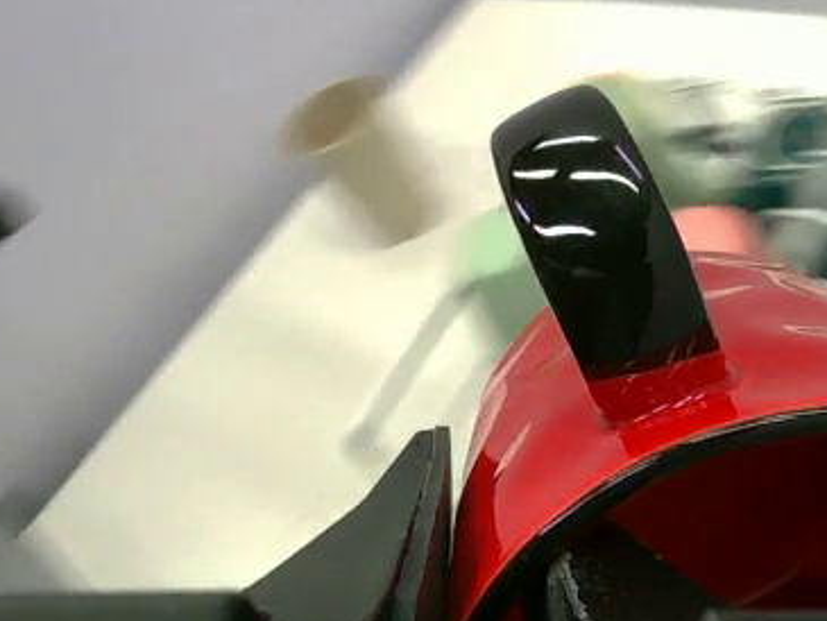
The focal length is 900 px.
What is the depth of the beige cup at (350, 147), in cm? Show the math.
Real size: about 13.8 cm
Endpoints: (325, 90), (392, 244)
Apparent size = sqrt((392 - 325)^2 + (244 - 90)^2) = 168 px
Depth = focal length * real size / apparent size = 900 * 13.8 / 168 = 73.9 cm
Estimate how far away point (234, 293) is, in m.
0.84
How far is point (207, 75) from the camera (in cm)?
82.4
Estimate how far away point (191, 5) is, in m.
0.80
